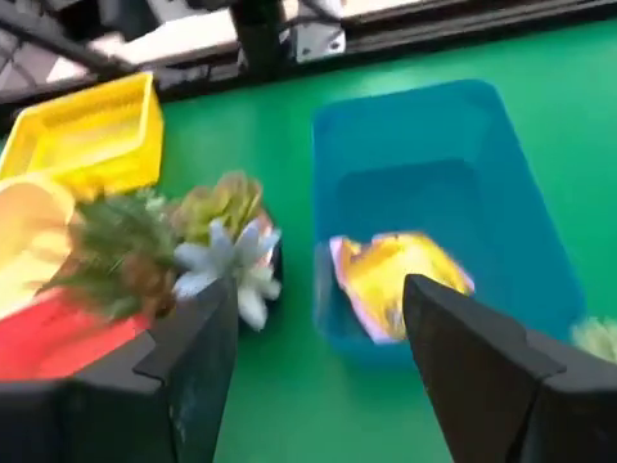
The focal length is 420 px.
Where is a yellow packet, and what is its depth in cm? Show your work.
Pixel: (374, 264)
Edges: (351, 299), (434, 243)
Size in the image = √((434 - 351)² + (299 - 243)²) = 100 px
Real size ≈ 6.6 cm
Depth = focal length × real size / size in the image = 420 × 6.6 / 100 = 27.7 cm
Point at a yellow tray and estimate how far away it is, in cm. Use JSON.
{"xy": [86, 136], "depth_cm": 45.4}
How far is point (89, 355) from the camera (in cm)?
30.9
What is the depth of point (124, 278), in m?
0.22
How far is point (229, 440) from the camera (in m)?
0.25
